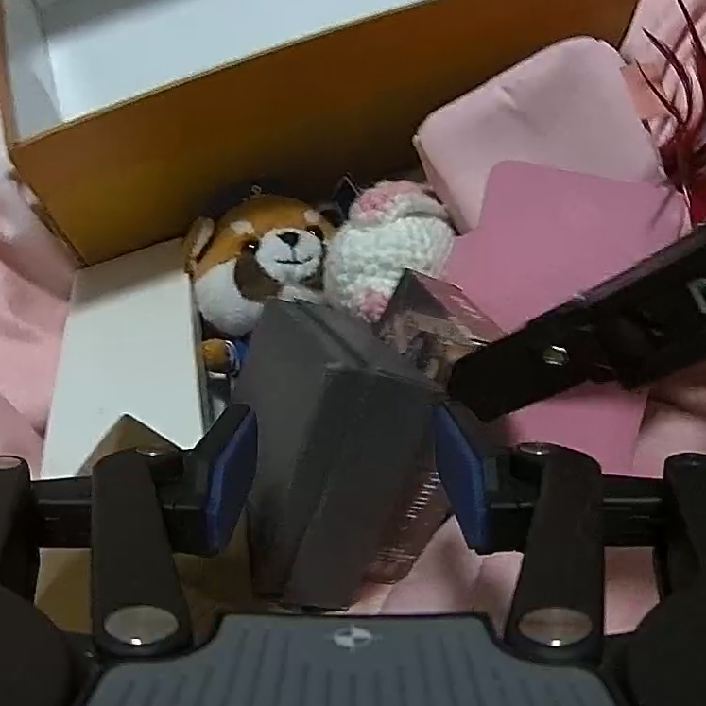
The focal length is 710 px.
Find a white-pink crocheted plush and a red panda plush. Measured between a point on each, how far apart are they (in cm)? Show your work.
White-pink crocheted plush: at (395, 246), depth ≈ 25.0 cm
Red panda plush: at (267, 255), depth ≈ 28.2 cm
Difference in the image plane ≈ 4.9 cm
Depth difference = 28.2 - 25.0 = 3.2 cm
Distance = sqrt(difference in the image plane^2 + depth difference^2) = sqrt(4.9^2 + 3.2^2) = 5.9 cm
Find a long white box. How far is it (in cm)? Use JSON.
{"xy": [126, 350], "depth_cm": 26.1}
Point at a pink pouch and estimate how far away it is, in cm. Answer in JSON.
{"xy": [537, 123], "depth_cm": 25.7}
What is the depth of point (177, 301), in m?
0.282
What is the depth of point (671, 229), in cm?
22.0
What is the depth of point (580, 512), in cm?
8.3
